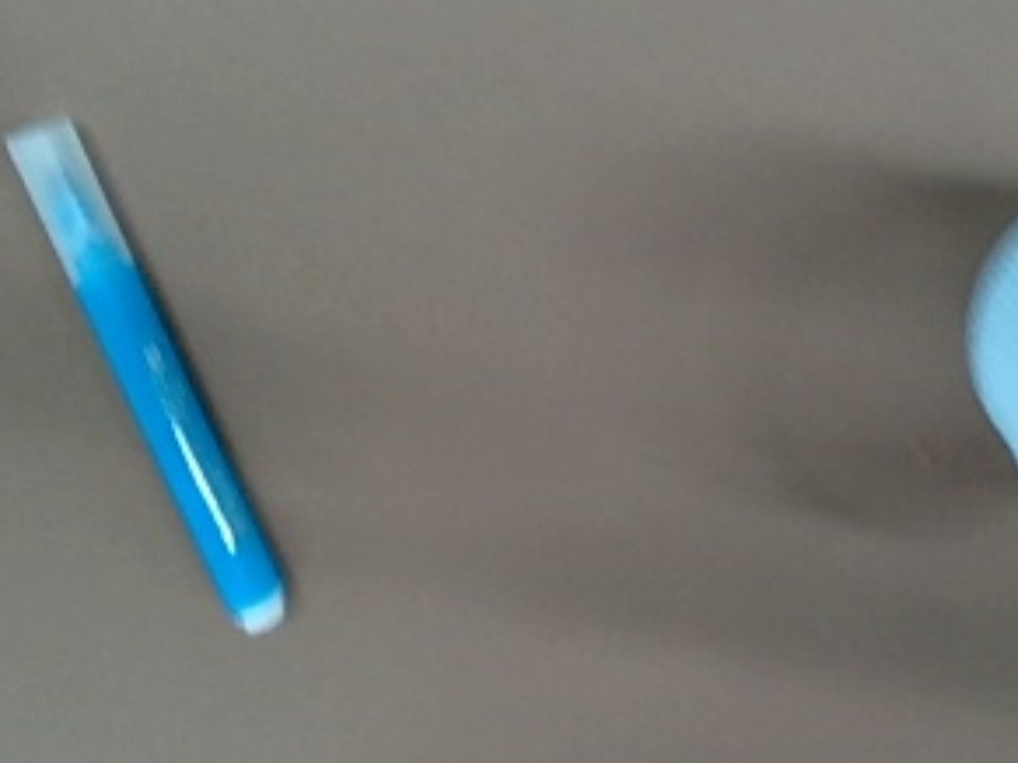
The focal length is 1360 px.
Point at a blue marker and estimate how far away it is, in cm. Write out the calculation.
Location: (50, 155)
Endpoints: (35, 125), (272, 629)
Size in pixels = √((272 - 35)² + (629 - 125)²) = 557 px
Physical size ≈ 13.7 cm
Depth = focal length · physical size / size in pixels = 1360 · 13.7 / 557 = 33.5 cm
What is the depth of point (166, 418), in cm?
33.3
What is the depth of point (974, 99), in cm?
31.2
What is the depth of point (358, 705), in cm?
38.1
